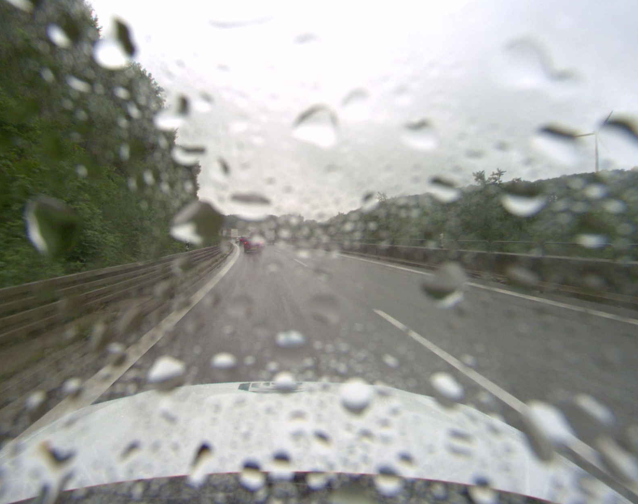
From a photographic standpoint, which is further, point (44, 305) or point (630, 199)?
point (630, 199)

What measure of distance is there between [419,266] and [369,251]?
1027 cm

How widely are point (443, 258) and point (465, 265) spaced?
6.48ft

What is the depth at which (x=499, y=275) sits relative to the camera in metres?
14.1

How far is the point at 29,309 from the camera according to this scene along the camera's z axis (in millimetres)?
5101

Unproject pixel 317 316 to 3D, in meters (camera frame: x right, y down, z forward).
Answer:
(-0.09, 1.18, 7.50)

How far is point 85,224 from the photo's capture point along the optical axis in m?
8.75

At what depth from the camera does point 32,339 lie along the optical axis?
485 centimetres

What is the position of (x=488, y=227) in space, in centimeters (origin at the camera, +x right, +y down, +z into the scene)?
(1480, -230, 3760)

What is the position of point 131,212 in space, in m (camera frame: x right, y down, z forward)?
(-7.69, -1.57, 15.01)

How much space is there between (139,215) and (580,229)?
2724 centimetres

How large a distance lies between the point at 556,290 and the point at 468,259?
525 centimetres

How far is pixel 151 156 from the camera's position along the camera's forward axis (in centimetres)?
4070

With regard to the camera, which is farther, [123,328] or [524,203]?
[524,203]

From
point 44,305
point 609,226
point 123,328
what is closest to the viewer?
point 44,305

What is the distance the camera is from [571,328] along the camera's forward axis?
700cm

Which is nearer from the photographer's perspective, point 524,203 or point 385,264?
point 385,264

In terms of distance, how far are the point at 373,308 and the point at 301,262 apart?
46.5ft

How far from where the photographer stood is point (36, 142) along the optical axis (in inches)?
346

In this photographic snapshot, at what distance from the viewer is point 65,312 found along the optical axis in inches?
223

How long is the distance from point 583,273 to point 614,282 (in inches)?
35.5

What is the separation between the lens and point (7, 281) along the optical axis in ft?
15.0

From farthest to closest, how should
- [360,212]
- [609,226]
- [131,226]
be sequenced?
[360,212] → [609,226] → [131,226]
